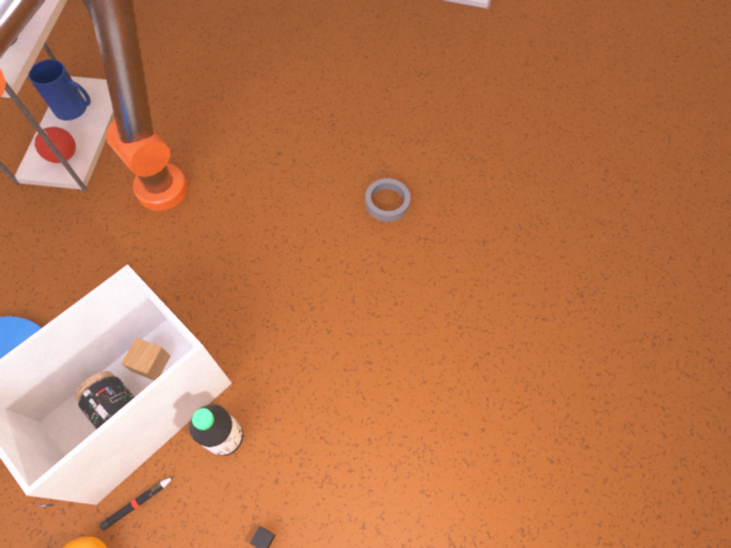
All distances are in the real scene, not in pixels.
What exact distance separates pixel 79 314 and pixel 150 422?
0.688 feet

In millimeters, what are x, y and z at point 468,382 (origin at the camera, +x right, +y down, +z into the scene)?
(199, 209, 1037)

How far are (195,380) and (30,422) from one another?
1.047 feet

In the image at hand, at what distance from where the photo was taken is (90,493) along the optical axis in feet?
2.891

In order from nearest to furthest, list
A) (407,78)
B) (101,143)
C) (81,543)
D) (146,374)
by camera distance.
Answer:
(81,543) < (146,374) < (101,143) < (407,78)

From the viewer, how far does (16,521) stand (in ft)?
2.999

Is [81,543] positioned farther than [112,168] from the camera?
No

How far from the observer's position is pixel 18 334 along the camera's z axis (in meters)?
1.051

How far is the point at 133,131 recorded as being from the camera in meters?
1.013

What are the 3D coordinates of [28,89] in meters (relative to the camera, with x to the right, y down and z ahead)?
(-0.846, -0.465, 1.348)

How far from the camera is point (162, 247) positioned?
1.156 meters

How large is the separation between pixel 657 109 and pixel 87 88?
1.432m

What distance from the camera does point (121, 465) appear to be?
0.899 meters

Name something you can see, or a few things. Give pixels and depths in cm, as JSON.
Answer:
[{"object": "mug", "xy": [58, 90], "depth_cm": 120.9}, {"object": "block", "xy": [262, 538], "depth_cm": 88.4}]

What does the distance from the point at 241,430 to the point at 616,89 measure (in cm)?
123.0

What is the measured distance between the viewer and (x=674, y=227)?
3.948 ft

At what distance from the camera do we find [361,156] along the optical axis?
1.275m
